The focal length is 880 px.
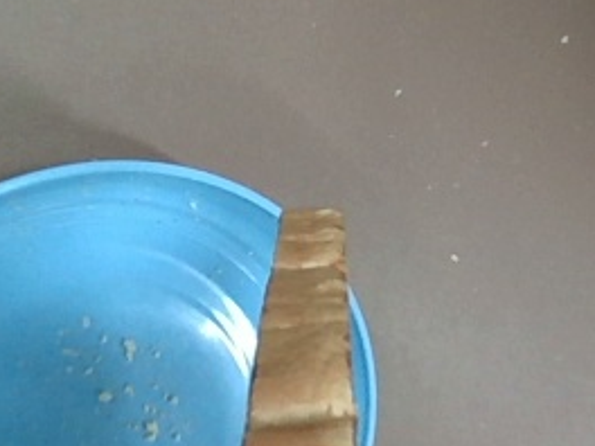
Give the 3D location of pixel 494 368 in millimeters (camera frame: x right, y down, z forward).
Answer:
(92, 68, 397)

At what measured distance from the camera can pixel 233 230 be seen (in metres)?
0.291

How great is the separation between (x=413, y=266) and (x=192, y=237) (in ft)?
0.350

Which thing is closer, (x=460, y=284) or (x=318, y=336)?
(x=318, y=336)

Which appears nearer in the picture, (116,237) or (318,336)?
(318,336)

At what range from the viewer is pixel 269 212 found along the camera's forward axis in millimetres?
282

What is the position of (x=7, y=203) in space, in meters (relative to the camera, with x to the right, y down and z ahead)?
(-0.079, -0.004, 0.247)

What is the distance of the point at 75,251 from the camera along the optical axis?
0.895ft

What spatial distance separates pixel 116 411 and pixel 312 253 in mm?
141

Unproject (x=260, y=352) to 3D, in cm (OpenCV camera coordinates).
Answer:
(-0.6, 2.2, 14.6)

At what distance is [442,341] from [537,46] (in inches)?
5.13

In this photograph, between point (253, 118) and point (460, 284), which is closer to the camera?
point (253, 118)

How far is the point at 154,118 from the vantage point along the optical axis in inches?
11.25

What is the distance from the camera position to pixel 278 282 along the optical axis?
0.167 m

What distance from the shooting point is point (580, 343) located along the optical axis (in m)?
0.428

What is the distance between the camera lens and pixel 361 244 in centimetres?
33.9

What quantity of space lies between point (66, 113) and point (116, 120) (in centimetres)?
1.6

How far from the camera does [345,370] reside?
0.141 metres

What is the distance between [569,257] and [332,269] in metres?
0.268

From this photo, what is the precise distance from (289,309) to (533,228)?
0.845 feet

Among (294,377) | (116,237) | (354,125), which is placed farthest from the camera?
(354,125)

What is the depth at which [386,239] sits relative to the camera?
1.137ft

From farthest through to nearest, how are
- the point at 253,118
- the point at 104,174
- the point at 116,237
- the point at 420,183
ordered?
the point at 420,183 → the point at 253,118 → the point at 116,237 → the point at 104,174
